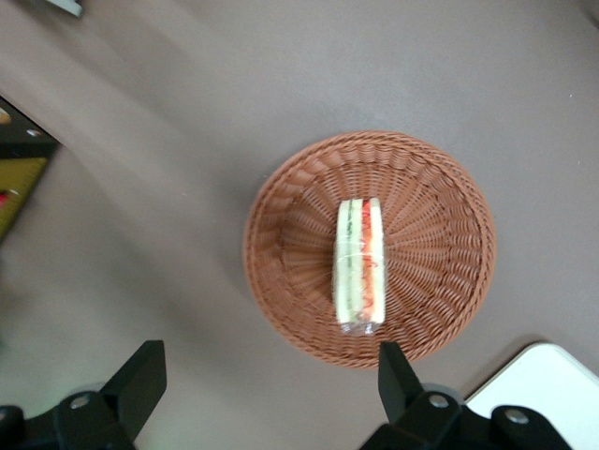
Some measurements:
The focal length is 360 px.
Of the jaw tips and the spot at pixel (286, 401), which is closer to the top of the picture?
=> The jaw tips
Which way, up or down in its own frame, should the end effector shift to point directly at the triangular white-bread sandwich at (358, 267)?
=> Down
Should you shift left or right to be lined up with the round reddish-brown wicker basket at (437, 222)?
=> Right
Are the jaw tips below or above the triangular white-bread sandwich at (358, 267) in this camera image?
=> Below
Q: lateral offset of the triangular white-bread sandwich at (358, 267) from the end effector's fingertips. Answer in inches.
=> 2.9 in to the right
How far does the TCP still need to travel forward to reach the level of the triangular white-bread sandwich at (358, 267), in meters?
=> 0.224 m
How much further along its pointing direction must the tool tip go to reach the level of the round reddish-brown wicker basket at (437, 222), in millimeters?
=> 291 mm
